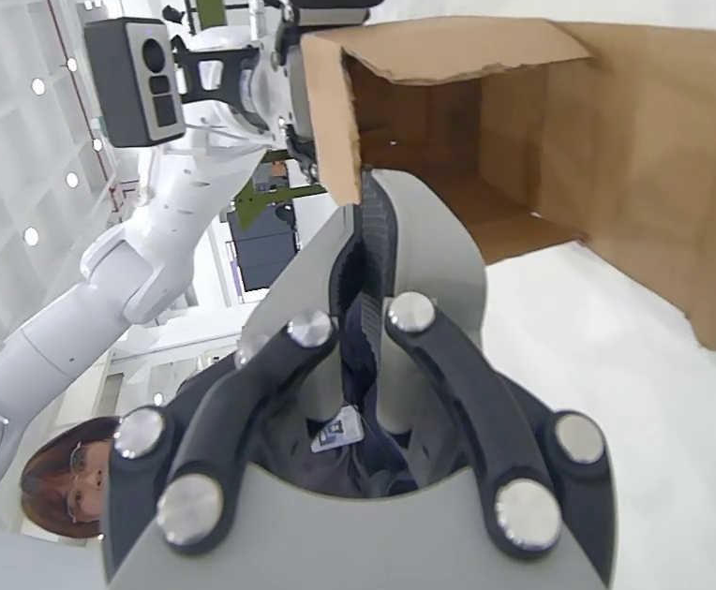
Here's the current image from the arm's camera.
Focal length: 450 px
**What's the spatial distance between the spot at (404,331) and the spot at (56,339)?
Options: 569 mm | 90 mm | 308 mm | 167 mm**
569 mm

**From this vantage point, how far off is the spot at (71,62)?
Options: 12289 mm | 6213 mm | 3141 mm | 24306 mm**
6213 mm

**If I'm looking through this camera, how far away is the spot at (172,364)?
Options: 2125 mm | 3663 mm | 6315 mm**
6315 mm

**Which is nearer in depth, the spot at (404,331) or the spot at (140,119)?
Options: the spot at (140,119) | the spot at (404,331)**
the spot at (404,331)

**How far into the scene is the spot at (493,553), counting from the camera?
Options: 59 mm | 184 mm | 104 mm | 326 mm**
59 mm

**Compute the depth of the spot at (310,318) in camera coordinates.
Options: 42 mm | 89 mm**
89 mm

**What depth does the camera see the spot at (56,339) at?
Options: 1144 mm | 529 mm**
529 mm

